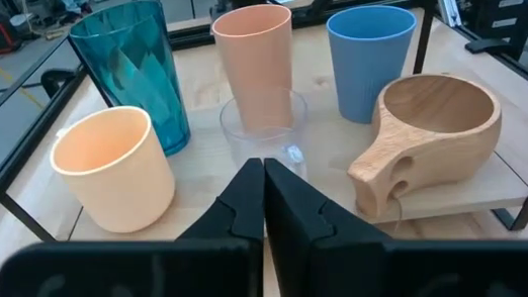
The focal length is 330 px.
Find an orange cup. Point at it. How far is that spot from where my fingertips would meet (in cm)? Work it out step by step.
Where the fingertips would meet: pixel (263, 175), depth ≈ 11.0 cm
Orange cup: pixel (119, 141), depth ≈ 31.7 cm
Forward = object depth - fingertip depth = 31.7 - 11.0 = 20.7 cm
Right of the fingertips ≈ -12.0 cm
Down from the fingertips ≈ 0.4 cm
Total distance = √(forward² + right² + down²) = √(20.7² + (-12.0)² + 0.4²) = 23.9 cm
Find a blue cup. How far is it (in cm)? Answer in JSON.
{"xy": [368, 29], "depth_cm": 35.5}
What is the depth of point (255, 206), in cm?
7.1
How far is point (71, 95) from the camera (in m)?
0.65
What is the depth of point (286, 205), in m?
0.07
